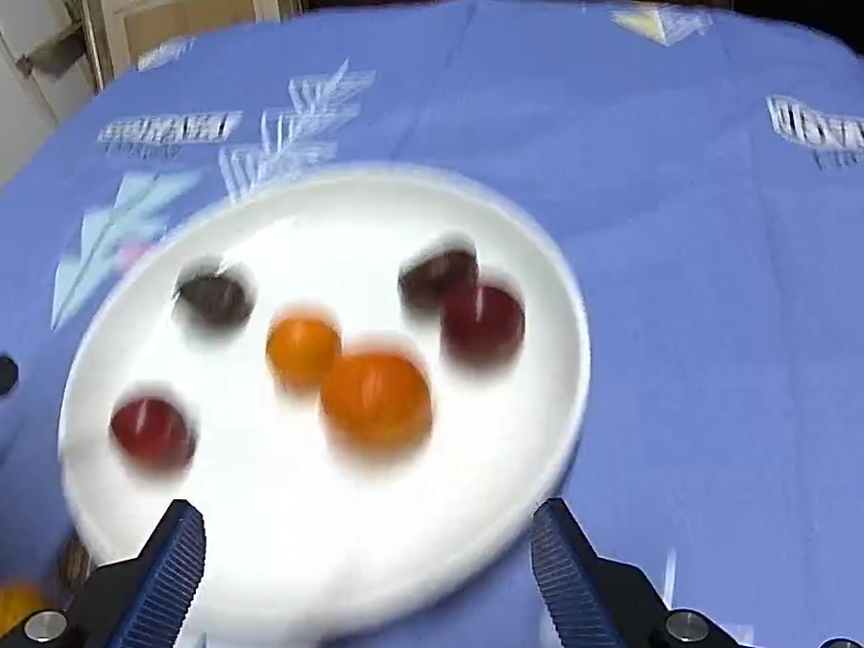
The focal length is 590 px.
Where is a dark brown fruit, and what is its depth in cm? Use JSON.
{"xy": [433, 277], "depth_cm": 27.4}
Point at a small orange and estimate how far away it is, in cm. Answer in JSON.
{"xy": [374, 394], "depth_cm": 22.9}
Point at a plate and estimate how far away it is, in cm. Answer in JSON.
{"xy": [321, 541], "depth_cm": 23.6}
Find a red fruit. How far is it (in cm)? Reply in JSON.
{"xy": [151, 429], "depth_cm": 25.0}
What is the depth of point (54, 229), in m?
0.450
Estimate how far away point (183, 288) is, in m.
0.311
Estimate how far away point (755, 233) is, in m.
0.284
